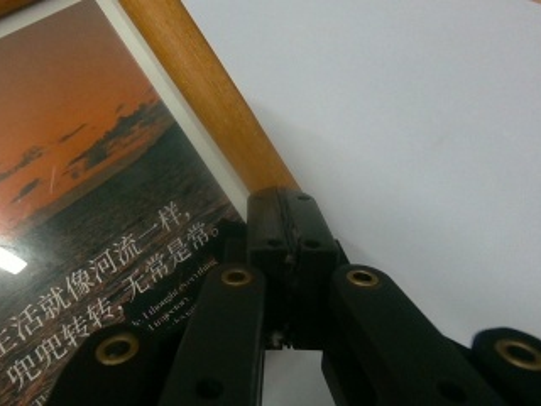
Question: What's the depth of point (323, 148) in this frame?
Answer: 16.2 centimeters

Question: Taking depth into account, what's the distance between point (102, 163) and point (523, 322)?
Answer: 14.1 centimeters

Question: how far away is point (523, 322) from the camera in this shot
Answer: 12.9 centimeters

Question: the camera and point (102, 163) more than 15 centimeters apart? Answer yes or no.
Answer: no

